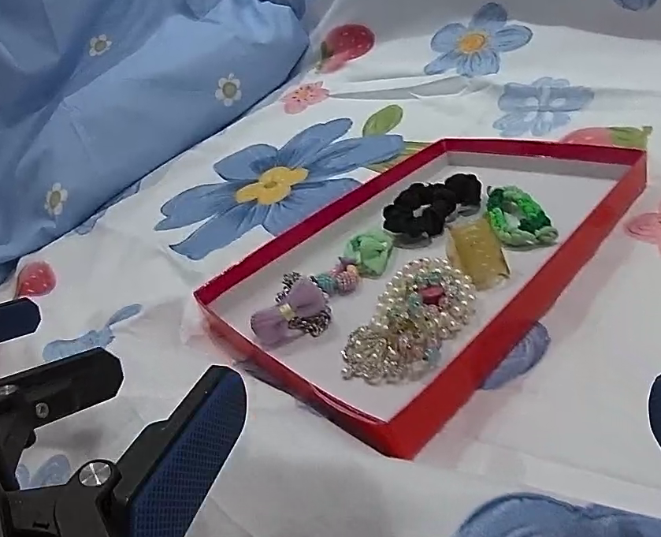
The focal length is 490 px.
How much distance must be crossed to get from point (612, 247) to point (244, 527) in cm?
25.8

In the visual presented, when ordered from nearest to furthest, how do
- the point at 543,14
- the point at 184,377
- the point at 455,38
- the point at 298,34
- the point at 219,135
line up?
the point at 184,377 → the point at 543,14 → the point at 455,38 → the point at 219,135 → the point at 298,34

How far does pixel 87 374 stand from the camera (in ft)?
0.501

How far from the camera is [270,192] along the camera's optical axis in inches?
20.34

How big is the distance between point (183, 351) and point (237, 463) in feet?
0.335

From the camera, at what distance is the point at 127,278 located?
438 mm

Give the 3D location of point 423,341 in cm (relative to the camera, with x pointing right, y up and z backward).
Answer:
(4.6, -3.7, -24.3)

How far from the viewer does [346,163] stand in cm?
50.3

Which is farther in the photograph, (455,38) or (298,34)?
(298,34)

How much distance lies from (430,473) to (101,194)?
2.045 ft

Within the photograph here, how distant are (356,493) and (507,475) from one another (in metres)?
0.061

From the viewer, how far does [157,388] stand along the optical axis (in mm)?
231

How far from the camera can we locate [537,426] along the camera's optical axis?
18.3 centimetres

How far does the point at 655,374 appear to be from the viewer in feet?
0.590

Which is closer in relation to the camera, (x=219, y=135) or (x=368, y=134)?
(x=368, y=134)

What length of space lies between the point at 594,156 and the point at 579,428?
250 mm

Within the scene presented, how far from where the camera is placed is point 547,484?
0.158 m

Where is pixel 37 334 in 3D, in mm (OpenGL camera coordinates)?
(-269, -63, -379)

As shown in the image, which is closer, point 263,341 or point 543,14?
point 263,341

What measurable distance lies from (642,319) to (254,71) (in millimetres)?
693

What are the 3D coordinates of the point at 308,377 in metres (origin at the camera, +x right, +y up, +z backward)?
(-0.014, -0.061, -0.268)

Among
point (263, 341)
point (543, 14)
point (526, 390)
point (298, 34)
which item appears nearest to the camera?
point (526, 390)

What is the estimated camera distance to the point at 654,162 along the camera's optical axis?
1.035 ft
